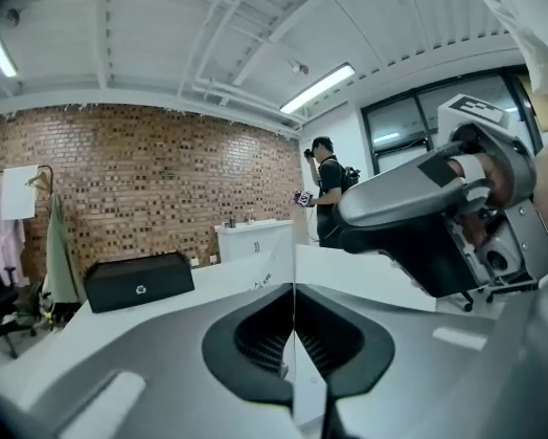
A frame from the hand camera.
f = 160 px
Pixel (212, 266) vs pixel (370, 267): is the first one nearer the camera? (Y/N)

N.

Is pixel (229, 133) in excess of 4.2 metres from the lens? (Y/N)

N.

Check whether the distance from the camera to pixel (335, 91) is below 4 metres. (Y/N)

Y.

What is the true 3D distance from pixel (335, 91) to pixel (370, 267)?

Approximately 2.98 metres.

